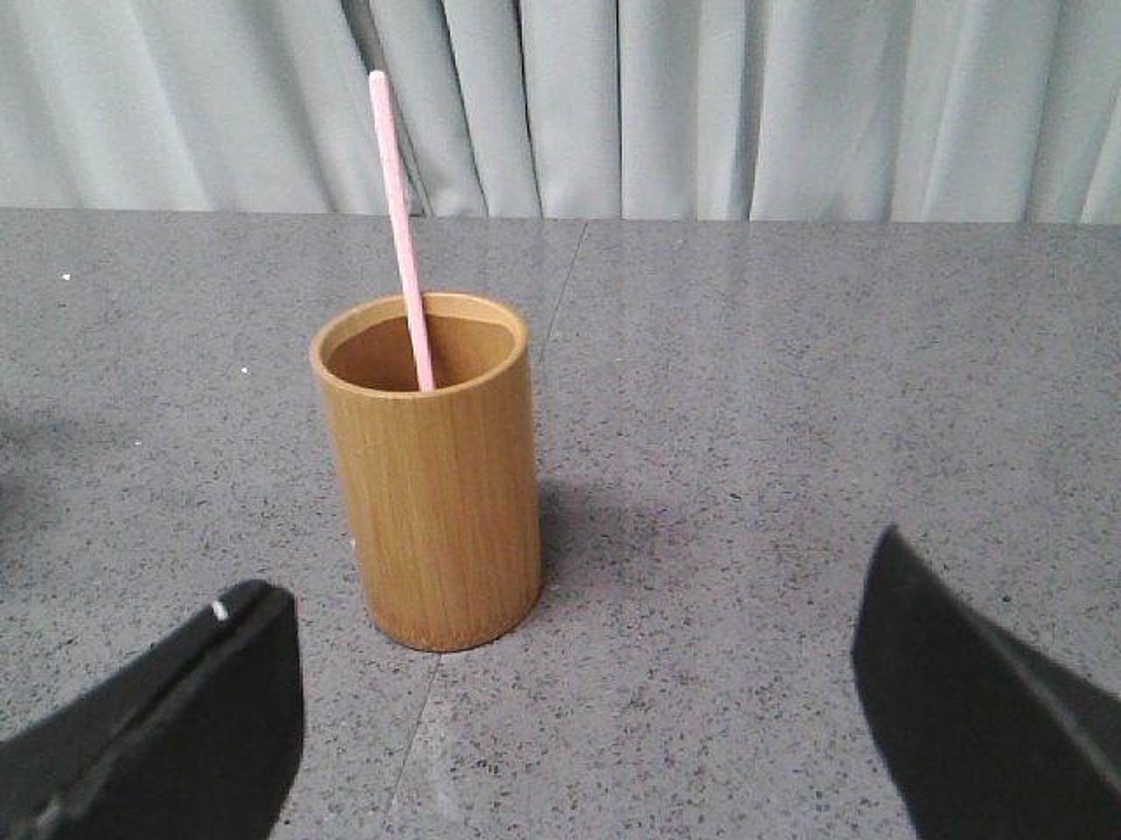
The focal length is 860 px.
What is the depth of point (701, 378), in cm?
53.3
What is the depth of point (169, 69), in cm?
73.8
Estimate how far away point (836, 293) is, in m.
0.617
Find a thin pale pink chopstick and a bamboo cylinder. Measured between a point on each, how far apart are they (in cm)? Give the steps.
Thin pale pink chopstick: pixel (379, 86), depth ≈ 31.6 cm
Bamboo cylinder: pixel (438, 473), depth ≈ 31.3 cm
Difference in the image plane ≈ 14.3 cm
Depth difference = 31.6 − 31.3 = 0.3 cm
Distance = √(difference in the image plane² + depth difference²) = √(14.3² + 0.3²) = 14.3 cm
